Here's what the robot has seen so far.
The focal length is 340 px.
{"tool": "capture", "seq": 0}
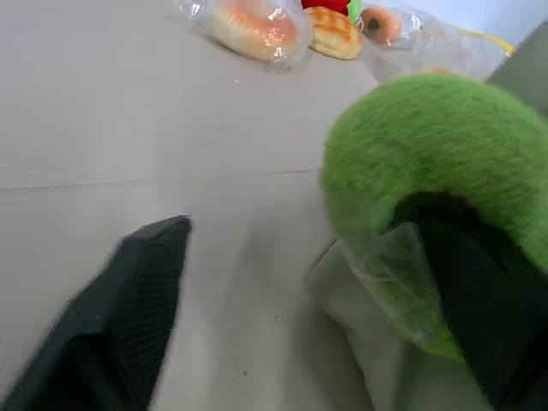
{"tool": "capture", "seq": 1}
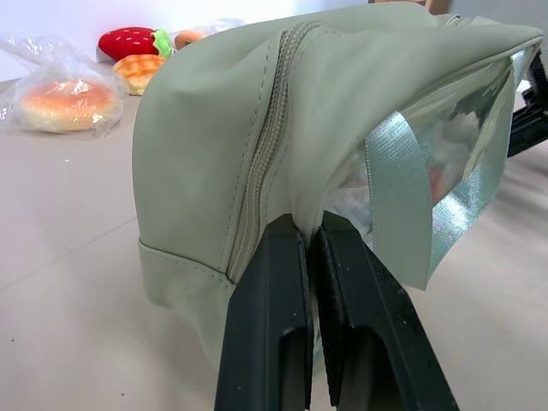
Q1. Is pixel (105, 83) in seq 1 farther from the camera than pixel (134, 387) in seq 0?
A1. Yes

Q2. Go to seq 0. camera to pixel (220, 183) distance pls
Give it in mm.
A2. Roughly 212 mm

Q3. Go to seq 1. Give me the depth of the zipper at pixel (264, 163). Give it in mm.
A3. Roughly 105 mm

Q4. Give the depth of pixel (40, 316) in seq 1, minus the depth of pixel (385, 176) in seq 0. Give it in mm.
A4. 114 mm

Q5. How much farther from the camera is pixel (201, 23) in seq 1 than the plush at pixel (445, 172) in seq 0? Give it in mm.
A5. 595 mm

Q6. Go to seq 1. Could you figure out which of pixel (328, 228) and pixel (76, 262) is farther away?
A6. Pixel (76, 262)

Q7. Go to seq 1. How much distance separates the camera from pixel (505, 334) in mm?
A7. Roughly 210 mm

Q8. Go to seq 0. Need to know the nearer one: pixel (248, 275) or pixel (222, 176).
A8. Pixel (248, 275)

